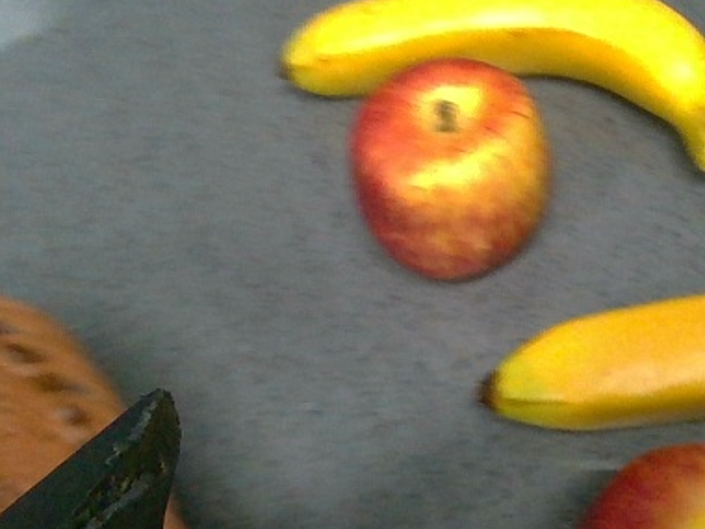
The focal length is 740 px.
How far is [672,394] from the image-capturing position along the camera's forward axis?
0.206 metres

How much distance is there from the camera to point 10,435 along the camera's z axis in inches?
8.95

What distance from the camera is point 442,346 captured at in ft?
0.856

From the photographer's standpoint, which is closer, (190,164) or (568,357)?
(568,357)

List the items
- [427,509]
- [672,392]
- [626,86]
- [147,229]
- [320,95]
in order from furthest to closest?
[320,95]
[147,229]
[626,86]
[427,509]
[672,392]

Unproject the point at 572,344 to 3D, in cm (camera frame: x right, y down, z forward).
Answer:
(6.6, 2.4, 21.7)

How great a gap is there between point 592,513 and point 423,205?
0.104 metres

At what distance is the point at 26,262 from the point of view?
31.7 cm

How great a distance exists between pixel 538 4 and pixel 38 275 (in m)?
0.235

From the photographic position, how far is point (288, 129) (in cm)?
33.8

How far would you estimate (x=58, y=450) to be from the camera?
7.81 inches

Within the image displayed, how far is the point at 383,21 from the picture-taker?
31.7 centimetres

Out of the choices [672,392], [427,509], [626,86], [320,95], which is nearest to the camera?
[672,392]

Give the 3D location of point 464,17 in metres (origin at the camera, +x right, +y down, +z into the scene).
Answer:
(0.048, -0.105, 0.310)

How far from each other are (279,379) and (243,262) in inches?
2.18

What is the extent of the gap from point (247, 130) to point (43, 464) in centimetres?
17.7

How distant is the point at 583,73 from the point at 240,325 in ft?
0.576

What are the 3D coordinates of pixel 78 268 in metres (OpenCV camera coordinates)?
(-0.111, 0.001, 0.311)

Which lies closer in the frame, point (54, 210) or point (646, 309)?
point (646, 309)

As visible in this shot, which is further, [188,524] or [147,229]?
[147,229]

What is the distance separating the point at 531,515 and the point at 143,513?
160 millimetres

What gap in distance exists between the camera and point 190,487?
0.814 feet

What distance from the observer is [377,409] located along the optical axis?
252 mm
